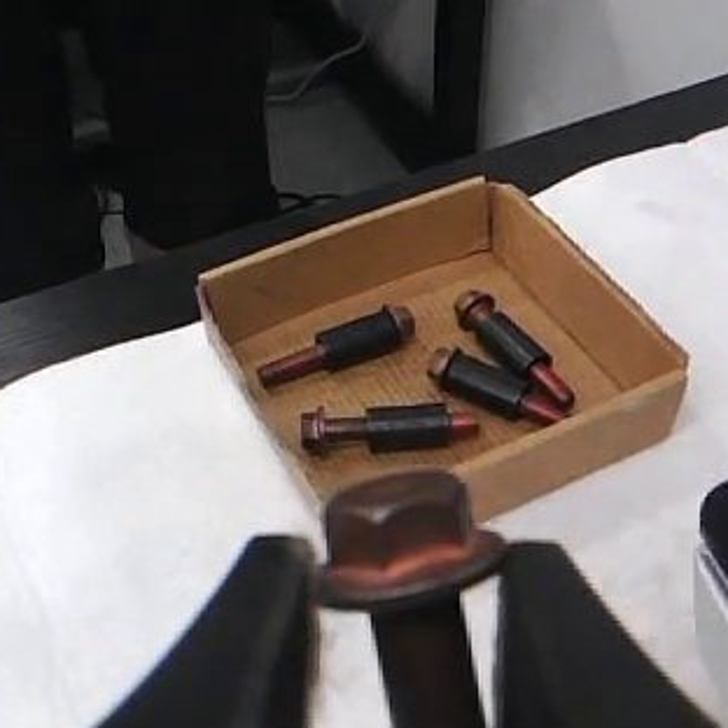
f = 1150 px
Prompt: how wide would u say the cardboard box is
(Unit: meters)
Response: 0.165m

